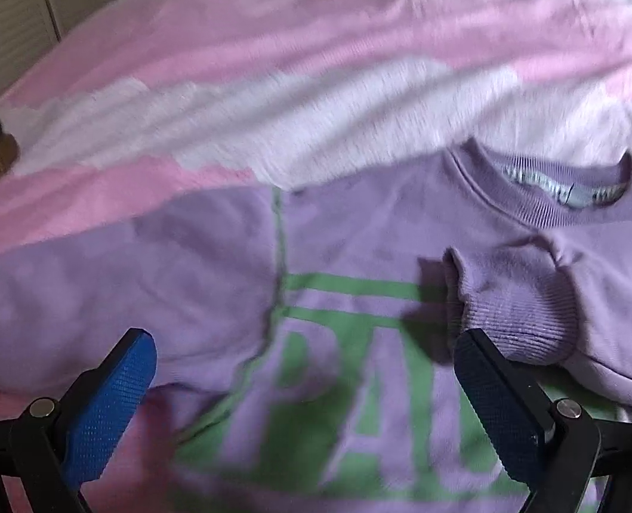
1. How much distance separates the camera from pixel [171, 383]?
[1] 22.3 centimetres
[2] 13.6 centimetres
2
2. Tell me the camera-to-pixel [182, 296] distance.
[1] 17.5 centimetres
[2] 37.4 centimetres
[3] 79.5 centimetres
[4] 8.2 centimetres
1
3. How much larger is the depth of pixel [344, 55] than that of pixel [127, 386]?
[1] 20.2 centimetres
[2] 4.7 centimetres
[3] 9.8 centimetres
1
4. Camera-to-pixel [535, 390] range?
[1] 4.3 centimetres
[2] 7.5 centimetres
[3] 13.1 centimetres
2
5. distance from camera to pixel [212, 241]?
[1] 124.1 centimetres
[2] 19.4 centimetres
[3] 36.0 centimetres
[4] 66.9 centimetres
2
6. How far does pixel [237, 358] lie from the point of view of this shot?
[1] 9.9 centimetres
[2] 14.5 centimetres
2
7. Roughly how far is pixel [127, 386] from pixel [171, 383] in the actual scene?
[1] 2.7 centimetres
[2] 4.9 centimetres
2
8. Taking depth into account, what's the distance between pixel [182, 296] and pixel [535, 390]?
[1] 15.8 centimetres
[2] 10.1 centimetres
1
